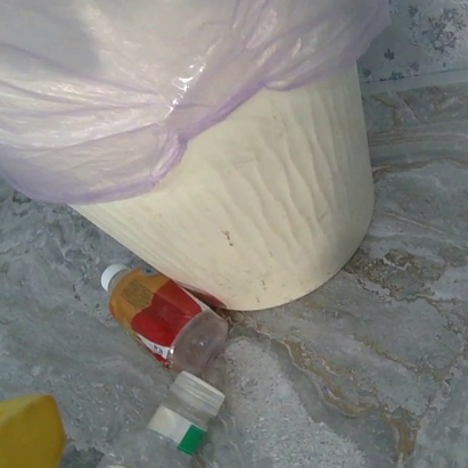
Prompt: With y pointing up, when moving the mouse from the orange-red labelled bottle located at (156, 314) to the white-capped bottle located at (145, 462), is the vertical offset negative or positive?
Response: negative

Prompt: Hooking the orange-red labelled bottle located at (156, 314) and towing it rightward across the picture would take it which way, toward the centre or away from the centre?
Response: toward the centre

